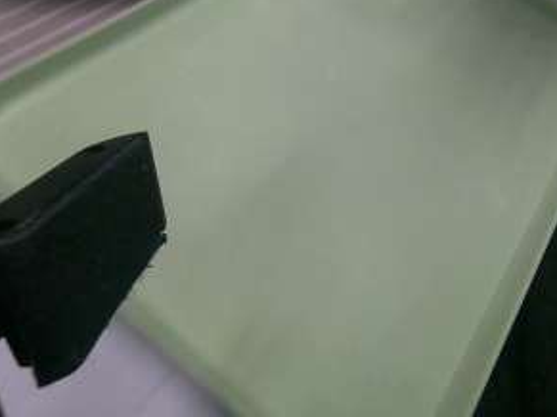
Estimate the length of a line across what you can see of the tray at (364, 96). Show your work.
Physical size ≈ 27.8 cm
Edges: (56, 52), (534, 264)
Size in the image = √((534 − 56)² + (264 − 52)²) = 523 px
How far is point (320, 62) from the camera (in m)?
0.267
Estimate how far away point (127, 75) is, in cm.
22.8
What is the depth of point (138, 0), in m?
0.258
